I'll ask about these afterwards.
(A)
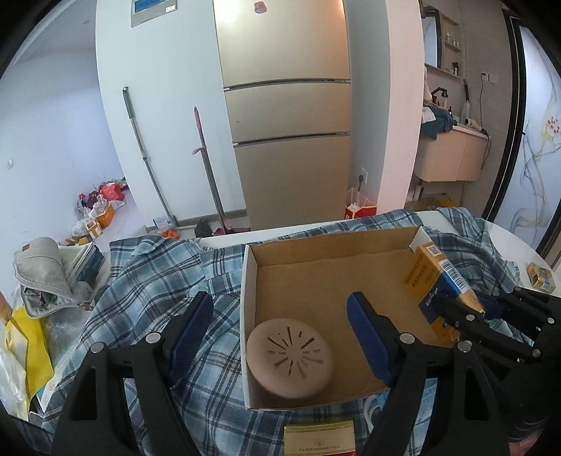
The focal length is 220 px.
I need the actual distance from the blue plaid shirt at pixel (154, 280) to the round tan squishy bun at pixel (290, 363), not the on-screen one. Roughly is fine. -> That's roughly 20 centimeters.
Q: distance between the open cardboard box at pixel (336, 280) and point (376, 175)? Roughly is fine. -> Around 112 centimeters, point to point.
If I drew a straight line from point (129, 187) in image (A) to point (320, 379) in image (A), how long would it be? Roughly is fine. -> Roughly 176 centimeters.
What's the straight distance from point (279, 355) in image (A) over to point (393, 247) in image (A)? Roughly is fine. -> About 21 centimeters.
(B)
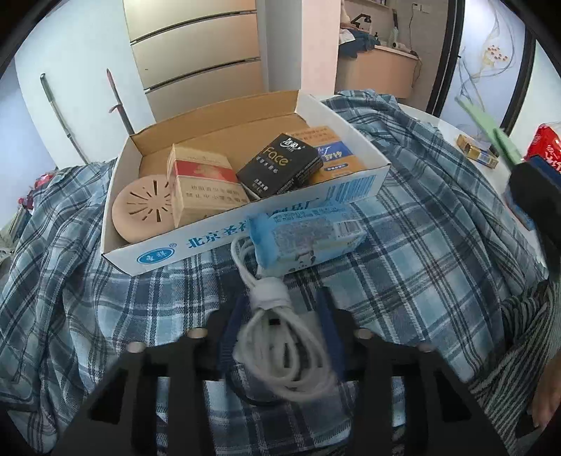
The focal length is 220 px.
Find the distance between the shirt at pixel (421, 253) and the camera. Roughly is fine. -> I'd estimate 15 centimeters.
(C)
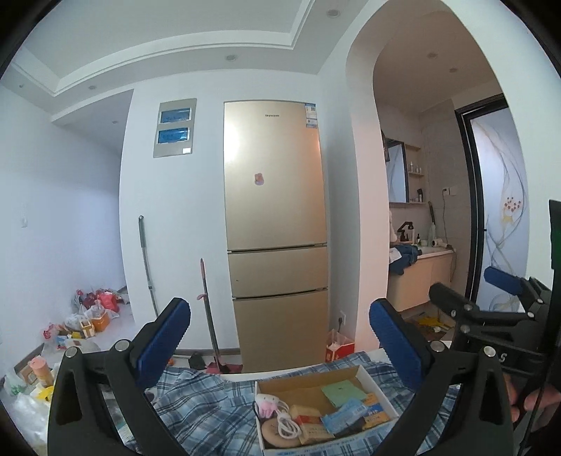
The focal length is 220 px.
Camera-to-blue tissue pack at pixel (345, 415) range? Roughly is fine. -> Maybe 25 centimeters.
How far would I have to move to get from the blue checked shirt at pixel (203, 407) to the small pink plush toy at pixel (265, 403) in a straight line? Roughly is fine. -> I get 13 centimeters.
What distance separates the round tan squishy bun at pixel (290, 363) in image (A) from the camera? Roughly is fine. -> The round tan squishy bun at pixel (290, 363) in image (A) sits about 16 centimeters away.
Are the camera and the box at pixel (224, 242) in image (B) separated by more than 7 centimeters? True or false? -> true
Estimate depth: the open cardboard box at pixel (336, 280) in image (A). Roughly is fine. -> It's 25 centimeters away.
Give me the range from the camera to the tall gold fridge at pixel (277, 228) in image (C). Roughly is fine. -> Maybe 108 centimeters.
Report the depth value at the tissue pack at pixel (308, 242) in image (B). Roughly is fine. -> I'd say 13 centimeters.
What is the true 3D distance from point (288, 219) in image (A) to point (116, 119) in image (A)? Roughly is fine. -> Straight line: 137 centimeters.
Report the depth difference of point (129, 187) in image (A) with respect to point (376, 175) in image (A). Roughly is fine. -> Roughly 18 centimeters farther from the camera.
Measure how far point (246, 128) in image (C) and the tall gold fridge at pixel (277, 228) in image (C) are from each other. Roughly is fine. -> I get 55 centimeters.
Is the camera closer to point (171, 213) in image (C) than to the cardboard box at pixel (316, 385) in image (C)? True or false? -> false
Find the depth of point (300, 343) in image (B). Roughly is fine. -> Somewhere near 10 centimeters.
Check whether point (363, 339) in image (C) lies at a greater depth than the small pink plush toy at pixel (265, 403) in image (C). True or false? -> true
